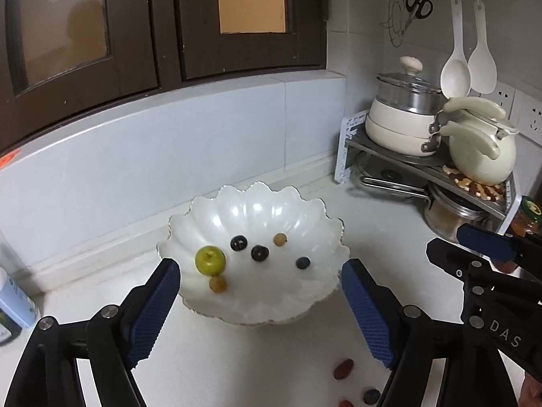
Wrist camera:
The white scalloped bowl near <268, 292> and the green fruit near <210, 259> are 10 cm apart.
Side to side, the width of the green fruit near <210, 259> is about 5 cm.
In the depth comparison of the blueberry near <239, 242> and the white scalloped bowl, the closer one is the white scalloped bowl.
